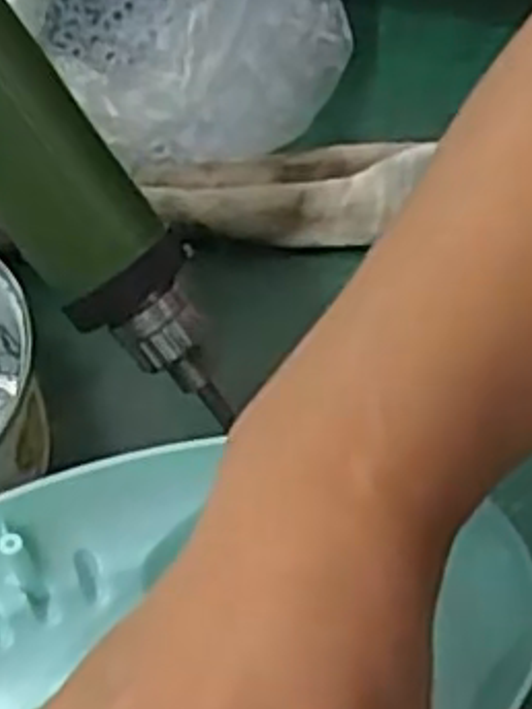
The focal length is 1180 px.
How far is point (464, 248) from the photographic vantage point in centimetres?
24.9

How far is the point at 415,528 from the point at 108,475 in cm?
10.0

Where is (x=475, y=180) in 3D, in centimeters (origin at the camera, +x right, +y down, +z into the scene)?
(4.4, -3.7, 26.1)

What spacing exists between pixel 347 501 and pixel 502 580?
0.241 ft

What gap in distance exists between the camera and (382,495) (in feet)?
0.73

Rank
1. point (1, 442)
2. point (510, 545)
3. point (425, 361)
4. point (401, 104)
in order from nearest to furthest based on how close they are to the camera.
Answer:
point (425, 361) → point (510, 545) → point (1, 442) → point (401, 104)

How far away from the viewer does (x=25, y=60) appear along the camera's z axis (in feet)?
1.11

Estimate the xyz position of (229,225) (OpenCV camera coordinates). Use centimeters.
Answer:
(-1.4, -4.7, 43.5)

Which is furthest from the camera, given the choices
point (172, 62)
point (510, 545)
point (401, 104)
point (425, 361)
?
point (401, 104)

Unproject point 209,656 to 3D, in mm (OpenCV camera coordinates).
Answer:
(-10, 54, 209)

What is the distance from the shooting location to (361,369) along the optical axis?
0.770 feet

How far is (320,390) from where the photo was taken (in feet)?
0.78

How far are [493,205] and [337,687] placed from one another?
108mm

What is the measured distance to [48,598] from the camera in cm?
29.9

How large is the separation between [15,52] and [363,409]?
6.67 inches

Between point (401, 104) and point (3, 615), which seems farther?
point (401, 104)

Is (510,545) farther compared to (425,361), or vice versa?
(510,545)

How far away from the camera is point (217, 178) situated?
1.479 ft

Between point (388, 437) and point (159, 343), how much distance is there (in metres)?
0.15

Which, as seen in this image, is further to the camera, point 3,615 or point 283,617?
point 3,615

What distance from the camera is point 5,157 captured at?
13.42 inches

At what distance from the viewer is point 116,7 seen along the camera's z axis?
52.8 centimetres

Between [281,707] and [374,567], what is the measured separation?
32 mm
